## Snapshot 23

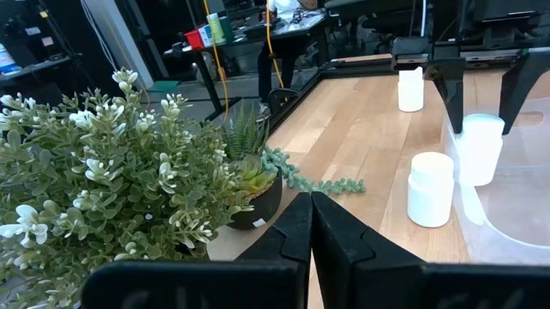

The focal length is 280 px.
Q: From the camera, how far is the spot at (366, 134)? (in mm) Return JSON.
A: {"value_mm": 468}
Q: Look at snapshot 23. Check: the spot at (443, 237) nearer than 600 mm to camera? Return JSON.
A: {"value": true}
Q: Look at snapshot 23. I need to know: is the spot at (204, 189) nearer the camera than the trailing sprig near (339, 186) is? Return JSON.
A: {"value": true}
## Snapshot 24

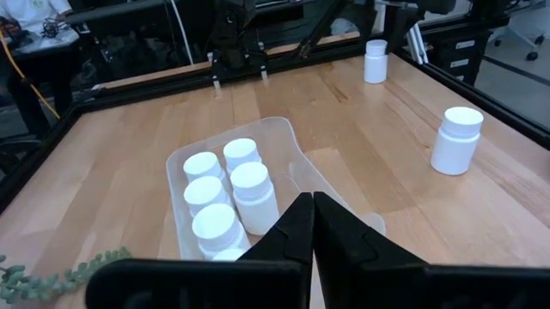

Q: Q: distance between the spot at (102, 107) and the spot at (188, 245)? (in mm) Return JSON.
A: {"value_mm": 534}
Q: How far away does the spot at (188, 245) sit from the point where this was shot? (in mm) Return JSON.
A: {"value_mm": 228}
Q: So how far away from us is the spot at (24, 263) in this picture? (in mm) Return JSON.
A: {"value_mm": 308}
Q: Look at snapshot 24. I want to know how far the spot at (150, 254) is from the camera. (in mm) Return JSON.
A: {"value_mm": 295}
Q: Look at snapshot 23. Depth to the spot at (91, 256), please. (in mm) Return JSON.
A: {"value_mm": 159}
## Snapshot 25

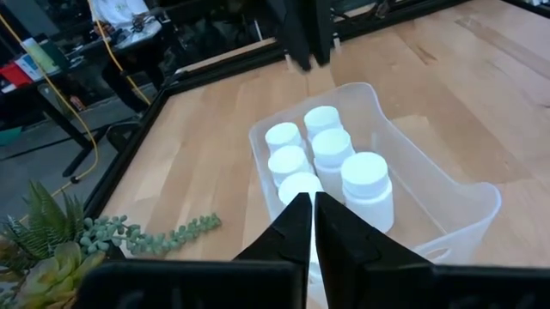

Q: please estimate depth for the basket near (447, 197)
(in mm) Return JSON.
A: {"value_mm": 232}
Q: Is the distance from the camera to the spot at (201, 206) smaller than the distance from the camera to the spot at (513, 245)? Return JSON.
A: {"value": false}
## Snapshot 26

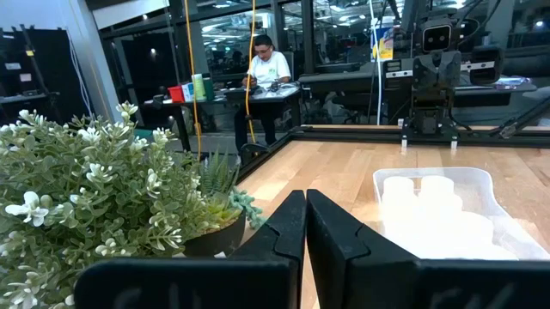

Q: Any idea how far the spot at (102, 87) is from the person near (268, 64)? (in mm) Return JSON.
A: {"value_mm": 2473}
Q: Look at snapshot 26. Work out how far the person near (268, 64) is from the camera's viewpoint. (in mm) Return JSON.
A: {"value_mm": 2538}
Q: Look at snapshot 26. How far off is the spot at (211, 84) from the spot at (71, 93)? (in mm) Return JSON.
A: {"value_mm": 2105}
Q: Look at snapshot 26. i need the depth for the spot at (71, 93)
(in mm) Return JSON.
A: {"value_mm": 3272}
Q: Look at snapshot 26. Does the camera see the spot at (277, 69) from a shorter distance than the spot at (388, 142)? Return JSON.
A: {"value": false}
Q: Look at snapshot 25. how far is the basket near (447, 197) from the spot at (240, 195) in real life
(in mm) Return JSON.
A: {"value_mm": 223}
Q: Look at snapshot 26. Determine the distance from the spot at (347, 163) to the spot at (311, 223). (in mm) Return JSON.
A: {"value_mm": 559}
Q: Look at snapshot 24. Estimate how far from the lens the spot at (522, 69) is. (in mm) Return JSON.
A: {"value_mm": 2152}
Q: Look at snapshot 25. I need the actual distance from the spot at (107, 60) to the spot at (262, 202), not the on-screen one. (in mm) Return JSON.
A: {"value_mm": 1964}
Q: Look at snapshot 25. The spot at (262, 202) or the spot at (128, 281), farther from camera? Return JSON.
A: {"value": "spot at (262, 202)"}
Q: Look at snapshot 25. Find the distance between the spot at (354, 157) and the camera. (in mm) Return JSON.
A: {"value_mm": 229}
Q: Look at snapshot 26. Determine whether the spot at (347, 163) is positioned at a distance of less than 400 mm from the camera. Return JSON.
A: {"value": false}
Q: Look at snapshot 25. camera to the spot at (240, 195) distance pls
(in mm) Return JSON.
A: {"value_mm": 349}
